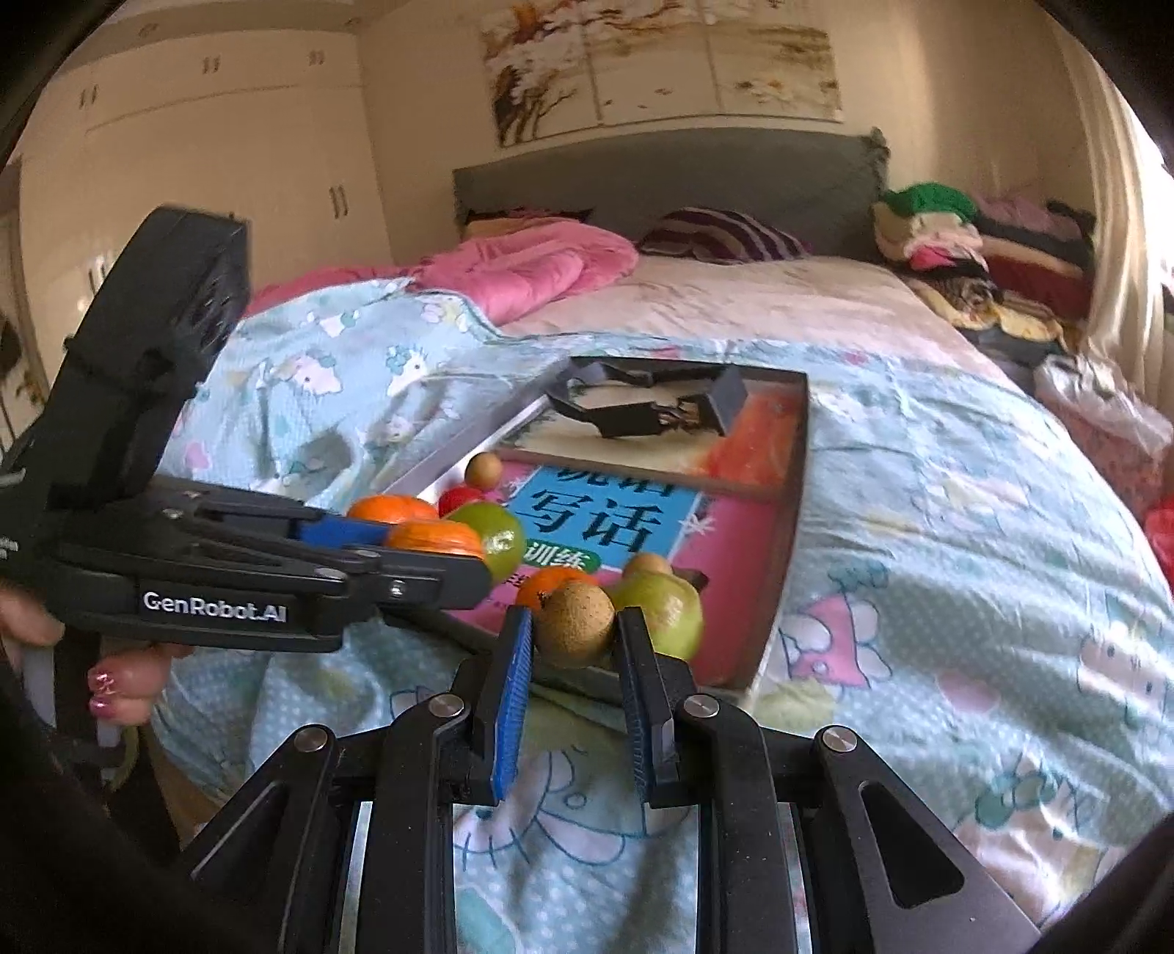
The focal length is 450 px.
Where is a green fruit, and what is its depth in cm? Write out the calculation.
Pixel: (503, 538)
Edges: (469, 503), (518, 567)
Apparent size = sqrt((518 - 469)^2 + (567 - 503)^2) = 81 px
Actual size: about 3.9 cm
Depth = focal length * actual size / apparent size = 450 * 3.9 / 81 = 21.7 cm
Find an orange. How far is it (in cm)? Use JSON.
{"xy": [385, 508], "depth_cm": 19.5}
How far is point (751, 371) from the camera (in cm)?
35.4
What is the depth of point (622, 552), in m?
0.231
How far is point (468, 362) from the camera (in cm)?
56.6
